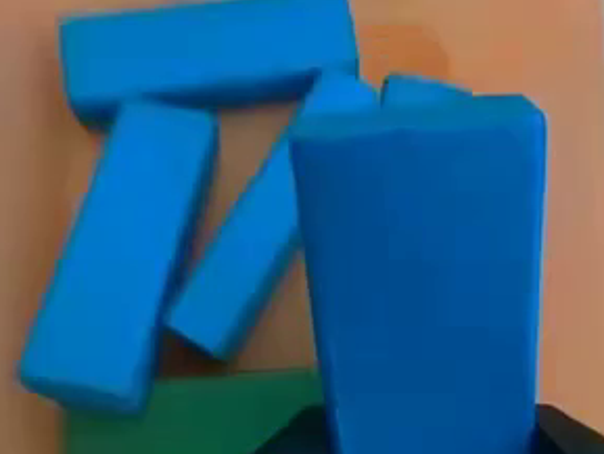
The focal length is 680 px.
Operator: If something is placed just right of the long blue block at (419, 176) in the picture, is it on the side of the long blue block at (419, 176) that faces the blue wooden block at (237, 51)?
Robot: no
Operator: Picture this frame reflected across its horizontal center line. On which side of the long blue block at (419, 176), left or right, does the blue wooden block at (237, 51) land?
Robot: left
